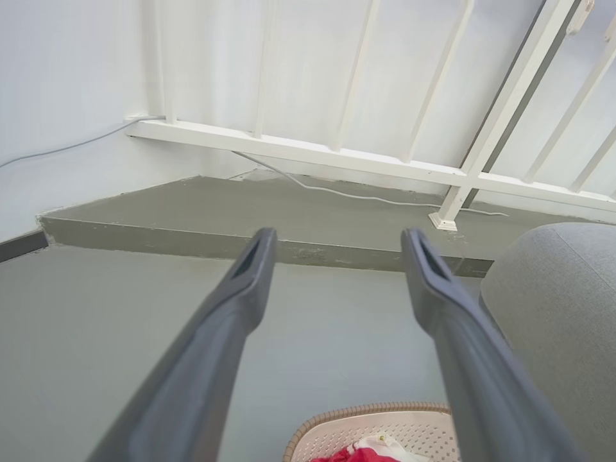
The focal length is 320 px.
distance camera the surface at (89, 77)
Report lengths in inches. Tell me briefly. Estimated at 22 in.
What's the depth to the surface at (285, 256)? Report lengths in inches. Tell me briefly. Maybe 30 in.
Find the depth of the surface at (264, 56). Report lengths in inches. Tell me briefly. Somewhere near 24 in.
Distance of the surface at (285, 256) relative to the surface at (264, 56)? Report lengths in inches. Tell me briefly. approx 17 in
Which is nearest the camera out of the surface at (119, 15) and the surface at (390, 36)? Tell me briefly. The surface at (119, 15) is closer.
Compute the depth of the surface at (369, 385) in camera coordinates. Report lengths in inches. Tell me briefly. 23 in from the camera.
